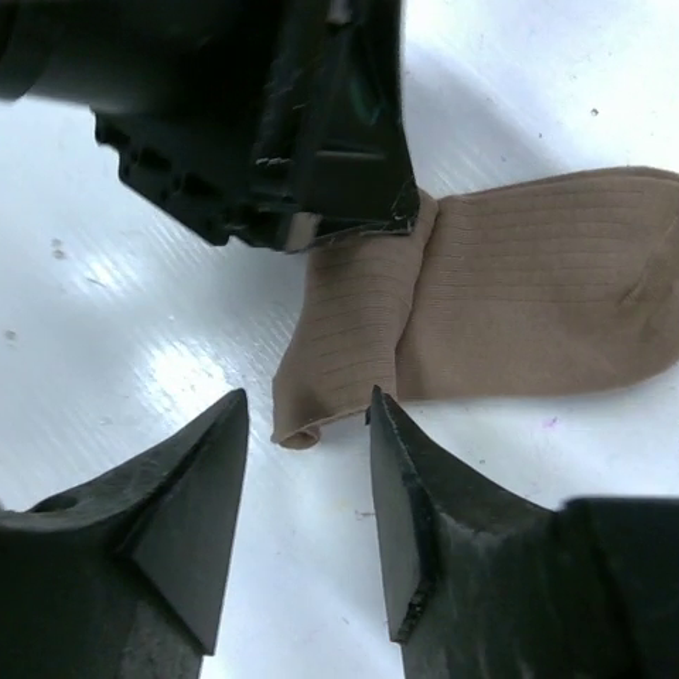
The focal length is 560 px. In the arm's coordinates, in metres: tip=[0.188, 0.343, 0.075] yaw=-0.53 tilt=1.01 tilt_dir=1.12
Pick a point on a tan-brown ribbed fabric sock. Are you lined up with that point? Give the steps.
Tan-brown ribbed fabric sock: pixel (572, 283)
Going straight down, the gripper lands at: (325, 406)
Offset right in the picture ≈ 0.088 m
Offset up in the picture ≈ 0.044 m
Picture right, in the arm's axes = (cos(yaw), sin(yaw)) = (cos(-0.53), sin(-0.53)) = (0.863, -0.506)
Picture up, in the arm's axes = (-sin(yaw), cos(yaw)) = (0.506, 0.863)
Move = offset right × picture right + offset up × picture up = 0.088 × (0.863, -0.506) + 0.044 × (0.506, 0.863) = (0.098, -0.007) m
Goal = tip + move = (0.188, 0.343) + (0.098, -0.007) = (0.286, 0.336) m
Length of the move = √(0.098² + (-0.007)²) = 0.098 m
Lined up (within 0.02 m)? 0.098 ≥ 0.02, so no
